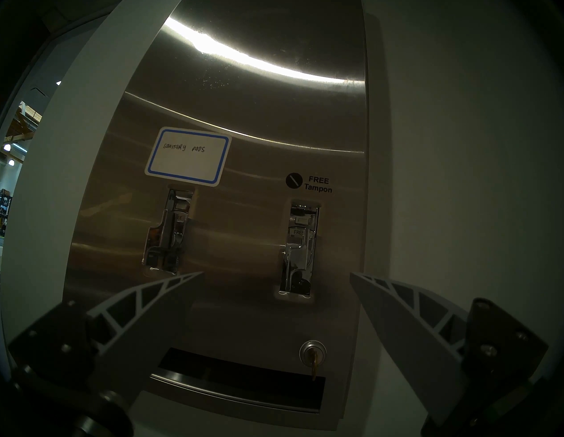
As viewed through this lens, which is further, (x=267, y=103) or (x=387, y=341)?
(x=267, y=103)

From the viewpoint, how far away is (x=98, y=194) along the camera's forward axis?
0.682 feet

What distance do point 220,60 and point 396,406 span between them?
1.539 feet

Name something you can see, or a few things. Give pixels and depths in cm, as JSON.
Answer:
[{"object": "small round lock", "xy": [312, 352], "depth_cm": 17.3}, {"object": "door", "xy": [244, 106], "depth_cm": 22.7}]

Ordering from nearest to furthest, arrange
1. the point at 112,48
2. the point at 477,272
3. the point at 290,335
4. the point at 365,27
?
the point at 290,335 < the point at 477,272 < the point at 112,48 < the point at 365,27

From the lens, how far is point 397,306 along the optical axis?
0.075 metres

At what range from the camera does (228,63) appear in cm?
24.3

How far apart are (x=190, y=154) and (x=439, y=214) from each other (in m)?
0.305

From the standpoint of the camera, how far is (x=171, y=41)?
0.842 ft

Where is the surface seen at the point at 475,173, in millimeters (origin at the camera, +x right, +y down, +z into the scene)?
(275, -63, 267)

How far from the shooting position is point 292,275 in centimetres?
19.1

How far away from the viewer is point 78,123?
243mm

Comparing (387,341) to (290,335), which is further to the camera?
(290,335)

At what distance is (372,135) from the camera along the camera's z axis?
0.282 metres

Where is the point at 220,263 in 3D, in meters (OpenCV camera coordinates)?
(-0.056, 0.041, 0.194)

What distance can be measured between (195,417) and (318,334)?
19.1 cm

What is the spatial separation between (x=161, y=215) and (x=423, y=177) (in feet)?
1.032

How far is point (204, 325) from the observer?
182 millimetres
